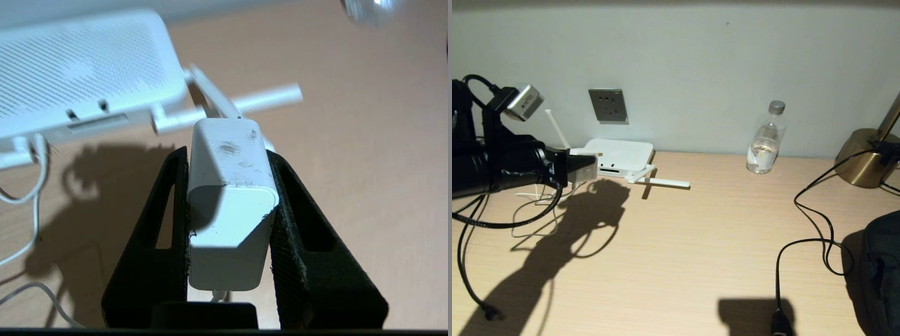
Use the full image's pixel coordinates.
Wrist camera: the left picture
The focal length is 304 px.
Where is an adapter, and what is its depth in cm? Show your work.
Position in the image: (229, 205)
Endpoints: (189, 203), (278, 203)
Apparent size = 278 − 189 = 89 px
True size ≈ 2.8 cm
Depth = focal length × true size ÷ apparent size = 304 × 2.8 ÷ 89 = 9.6 cm
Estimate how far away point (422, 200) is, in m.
0.316
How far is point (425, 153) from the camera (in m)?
0.334
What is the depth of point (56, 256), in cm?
27.8
